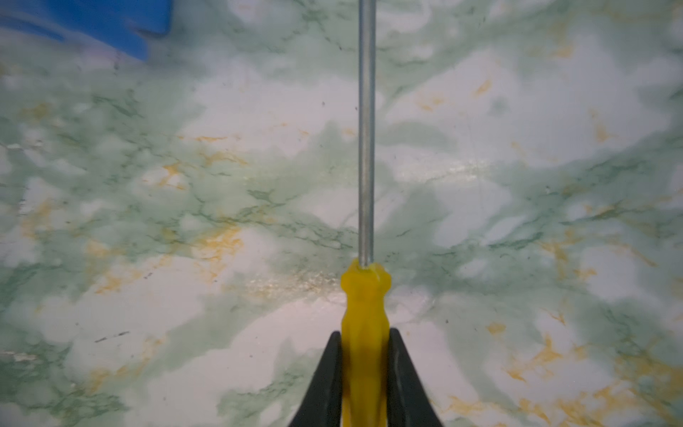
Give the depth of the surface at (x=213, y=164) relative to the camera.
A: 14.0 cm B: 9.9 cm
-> A
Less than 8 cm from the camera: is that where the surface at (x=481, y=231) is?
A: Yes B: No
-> B
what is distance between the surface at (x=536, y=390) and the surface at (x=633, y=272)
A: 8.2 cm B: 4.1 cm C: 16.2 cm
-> A
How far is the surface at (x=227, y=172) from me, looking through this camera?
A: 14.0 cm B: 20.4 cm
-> A
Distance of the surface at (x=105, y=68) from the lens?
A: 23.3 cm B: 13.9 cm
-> B
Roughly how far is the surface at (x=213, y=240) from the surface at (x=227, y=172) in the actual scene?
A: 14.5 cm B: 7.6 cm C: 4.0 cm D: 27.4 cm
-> C
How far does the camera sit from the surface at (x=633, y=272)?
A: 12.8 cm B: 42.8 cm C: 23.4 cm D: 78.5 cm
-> A
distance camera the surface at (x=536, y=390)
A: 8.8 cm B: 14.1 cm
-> B
